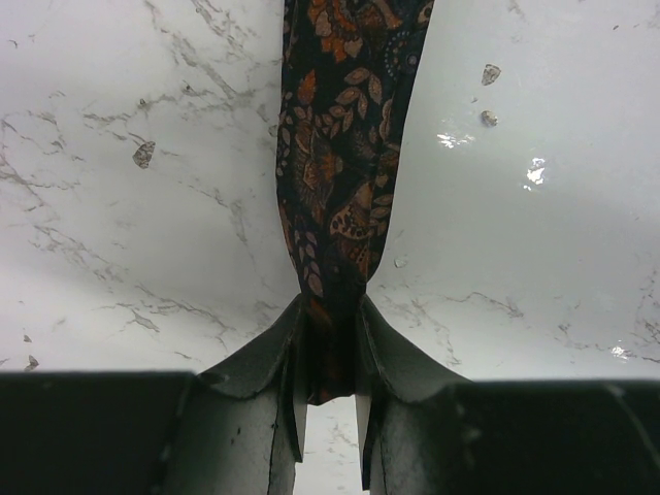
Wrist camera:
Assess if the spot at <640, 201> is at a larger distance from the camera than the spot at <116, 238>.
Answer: no
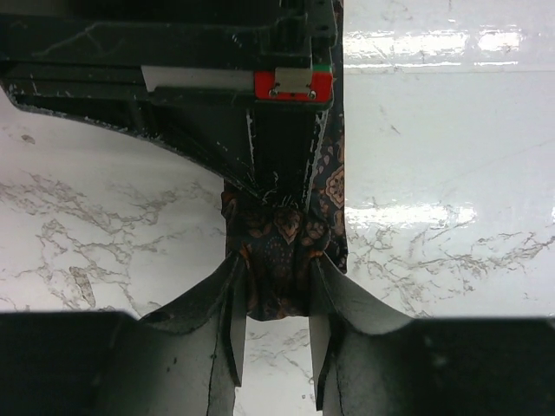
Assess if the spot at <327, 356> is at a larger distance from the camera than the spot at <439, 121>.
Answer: no
